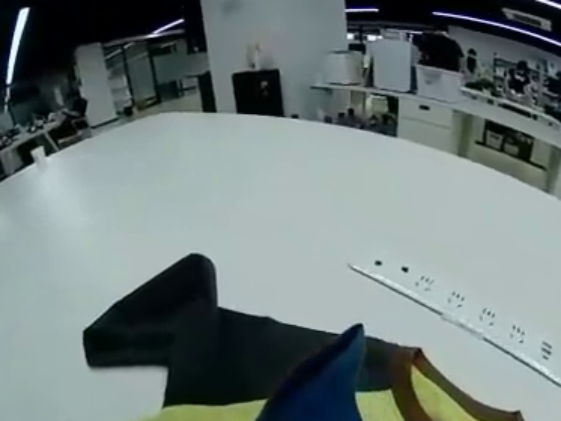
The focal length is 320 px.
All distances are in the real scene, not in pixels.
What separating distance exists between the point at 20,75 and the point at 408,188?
20.238ft

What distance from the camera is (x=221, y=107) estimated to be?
2962mm

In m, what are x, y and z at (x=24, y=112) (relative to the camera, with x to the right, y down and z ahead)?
(-4.261, -2.066, 4.053)

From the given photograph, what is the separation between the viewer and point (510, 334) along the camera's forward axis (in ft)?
0.831

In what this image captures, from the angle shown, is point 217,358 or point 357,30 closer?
point 217,358

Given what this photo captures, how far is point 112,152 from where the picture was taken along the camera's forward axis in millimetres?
1001

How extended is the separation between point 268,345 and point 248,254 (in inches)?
5.86

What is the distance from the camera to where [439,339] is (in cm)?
26.0

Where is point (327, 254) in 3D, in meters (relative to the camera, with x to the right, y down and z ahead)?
(0.057, 0.053, 0.384)

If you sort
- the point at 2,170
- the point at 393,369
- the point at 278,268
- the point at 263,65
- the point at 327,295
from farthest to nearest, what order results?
the point at 2,170 > the point at 263,65 > the point at 278,268 > the point at 327,295 > the point at 393,369

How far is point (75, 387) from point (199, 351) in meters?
0.133

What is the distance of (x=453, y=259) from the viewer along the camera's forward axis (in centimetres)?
36.6

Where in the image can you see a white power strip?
(459, 321)

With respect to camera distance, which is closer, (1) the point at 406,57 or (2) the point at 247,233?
(2) the point at 247,233

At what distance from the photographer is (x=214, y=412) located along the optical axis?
0.198m

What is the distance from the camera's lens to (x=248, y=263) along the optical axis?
0.375m

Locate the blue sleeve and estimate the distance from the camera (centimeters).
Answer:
(309, 387), 11.5 centimeters

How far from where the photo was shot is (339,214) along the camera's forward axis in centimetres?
47.2

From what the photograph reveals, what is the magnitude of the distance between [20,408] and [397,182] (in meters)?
0.661
